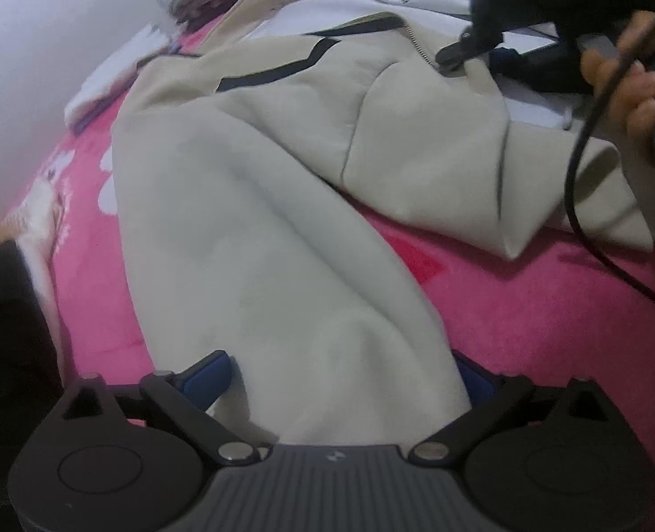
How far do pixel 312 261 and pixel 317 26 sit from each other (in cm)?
32.3

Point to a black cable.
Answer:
[571, 186]

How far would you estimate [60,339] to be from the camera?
0.778 ft

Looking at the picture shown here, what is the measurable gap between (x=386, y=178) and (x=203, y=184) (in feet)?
0.380

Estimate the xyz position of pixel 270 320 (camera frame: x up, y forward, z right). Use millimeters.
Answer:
(-25, 152, -27)

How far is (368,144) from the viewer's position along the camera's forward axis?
0.188 m

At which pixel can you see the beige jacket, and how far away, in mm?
(265, 221), 178 mm

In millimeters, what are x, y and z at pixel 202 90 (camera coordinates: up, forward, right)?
(184, 297, -131)

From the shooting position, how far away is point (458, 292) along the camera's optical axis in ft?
0.509

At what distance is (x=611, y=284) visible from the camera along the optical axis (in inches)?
4.97

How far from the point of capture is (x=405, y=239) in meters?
0.177

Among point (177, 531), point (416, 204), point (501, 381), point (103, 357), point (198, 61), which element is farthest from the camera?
point (198, 61)

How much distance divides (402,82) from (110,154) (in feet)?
1.277

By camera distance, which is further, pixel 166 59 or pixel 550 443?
pixel 166 59

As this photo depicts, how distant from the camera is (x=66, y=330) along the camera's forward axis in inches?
9.40

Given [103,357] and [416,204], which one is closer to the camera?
[416,204]

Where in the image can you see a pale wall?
(42, 61)

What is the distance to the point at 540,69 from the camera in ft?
0.542

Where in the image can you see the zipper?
[418,48]

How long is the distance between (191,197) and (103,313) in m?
0.125

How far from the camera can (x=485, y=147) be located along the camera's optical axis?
0.509ft
